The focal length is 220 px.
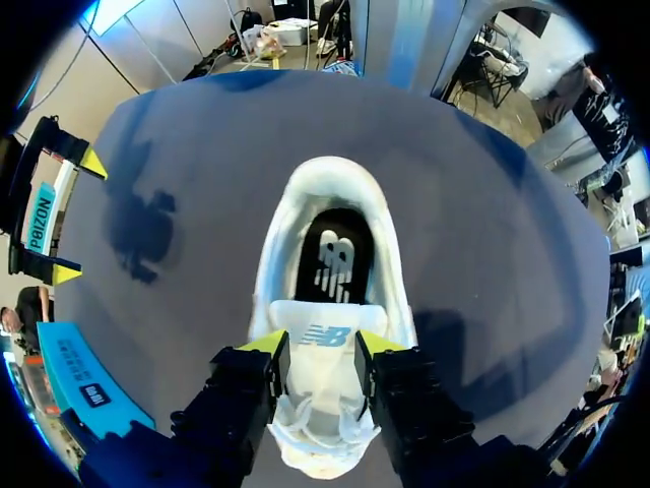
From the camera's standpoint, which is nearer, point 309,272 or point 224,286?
point 309,272

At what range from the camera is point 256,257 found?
0.712 ft

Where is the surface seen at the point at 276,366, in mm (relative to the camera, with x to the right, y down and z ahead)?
(-20, 51, 82)

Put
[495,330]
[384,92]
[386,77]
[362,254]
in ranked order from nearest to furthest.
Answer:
[362,254] → [495,330] → [384,92] → [386,77]

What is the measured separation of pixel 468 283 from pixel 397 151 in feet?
0.569

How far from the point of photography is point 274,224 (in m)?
0.133

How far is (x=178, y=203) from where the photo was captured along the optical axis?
236 mm

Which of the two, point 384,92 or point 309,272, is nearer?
point 309,272

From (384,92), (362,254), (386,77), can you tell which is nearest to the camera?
(362,254)

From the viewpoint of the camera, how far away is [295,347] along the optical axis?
11.4 centimetres

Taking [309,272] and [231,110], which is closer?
[309,272]

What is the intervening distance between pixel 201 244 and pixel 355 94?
29.1 cm

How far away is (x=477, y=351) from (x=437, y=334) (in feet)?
0.223

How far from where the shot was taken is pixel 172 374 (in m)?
0.198

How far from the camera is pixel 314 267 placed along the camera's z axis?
0.556 feet

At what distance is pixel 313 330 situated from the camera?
111mm

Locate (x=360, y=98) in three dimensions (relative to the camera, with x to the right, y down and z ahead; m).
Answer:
(0.052, -0.214, 0.248)

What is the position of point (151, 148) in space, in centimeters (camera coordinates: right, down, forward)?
(-31.1, -18.1, 26.4)

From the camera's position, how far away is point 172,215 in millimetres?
234

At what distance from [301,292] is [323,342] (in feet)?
0.198

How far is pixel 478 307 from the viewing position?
19.2cm

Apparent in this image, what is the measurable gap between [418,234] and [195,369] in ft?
1.001

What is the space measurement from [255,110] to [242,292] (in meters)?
0.251
